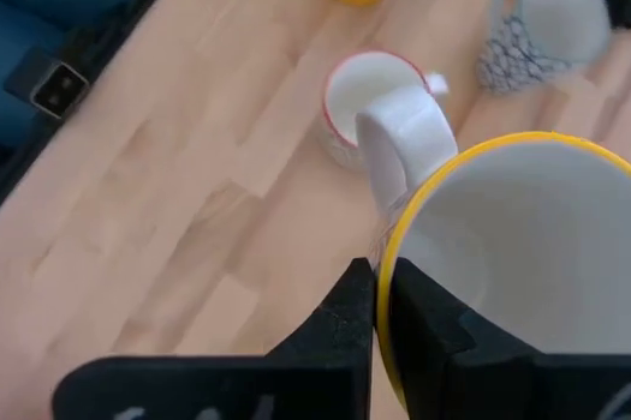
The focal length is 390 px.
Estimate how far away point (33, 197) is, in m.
0.350
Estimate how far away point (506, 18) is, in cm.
34.8
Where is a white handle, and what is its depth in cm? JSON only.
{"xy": [406, 144], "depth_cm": 11.2}
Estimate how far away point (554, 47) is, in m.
0.334
